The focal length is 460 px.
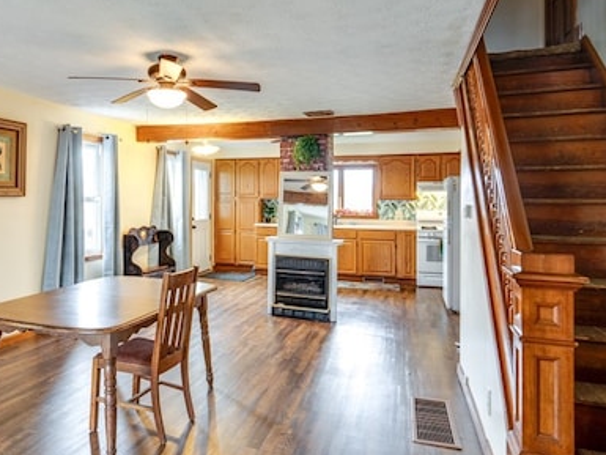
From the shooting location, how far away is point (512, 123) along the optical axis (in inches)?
129

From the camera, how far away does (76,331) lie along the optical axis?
6.97 ft

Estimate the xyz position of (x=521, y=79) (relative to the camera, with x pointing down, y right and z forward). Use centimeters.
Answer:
(-109, 156, 355)

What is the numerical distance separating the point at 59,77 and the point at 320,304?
3658 mm

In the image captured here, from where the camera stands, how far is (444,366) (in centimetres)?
411

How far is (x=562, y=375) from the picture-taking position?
1.85 metres

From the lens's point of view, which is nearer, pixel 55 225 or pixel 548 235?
pixel 548 235

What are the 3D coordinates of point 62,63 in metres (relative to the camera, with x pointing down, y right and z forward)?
(-1.17, -1.71, 2.95)

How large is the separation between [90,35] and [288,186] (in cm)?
340

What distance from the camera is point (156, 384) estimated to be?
2519 mm

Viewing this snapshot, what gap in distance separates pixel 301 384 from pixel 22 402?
1940 mm

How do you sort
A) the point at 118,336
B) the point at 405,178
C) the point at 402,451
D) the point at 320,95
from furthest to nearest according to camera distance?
the point at 405,178 > the point at 320,95 > the point at 402,451 > the point at 118,336

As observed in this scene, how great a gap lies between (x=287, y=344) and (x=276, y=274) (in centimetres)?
128

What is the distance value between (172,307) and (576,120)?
2.84 meters

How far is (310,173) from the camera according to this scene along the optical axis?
18.0 ft

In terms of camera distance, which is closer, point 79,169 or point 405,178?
point 79,169

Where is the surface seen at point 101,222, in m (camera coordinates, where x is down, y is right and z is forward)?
(-0.05, -2.39, 5.11)

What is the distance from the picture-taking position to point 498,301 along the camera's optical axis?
2.35 meters

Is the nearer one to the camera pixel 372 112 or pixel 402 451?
pixel 402 451

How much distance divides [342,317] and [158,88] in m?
3.72

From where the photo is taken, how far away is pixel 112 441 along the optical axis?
2.20 meters

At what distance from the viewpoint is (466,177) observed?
11.2 ft

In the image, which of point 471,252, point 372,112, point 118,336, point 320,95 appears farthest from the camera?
point 372,112
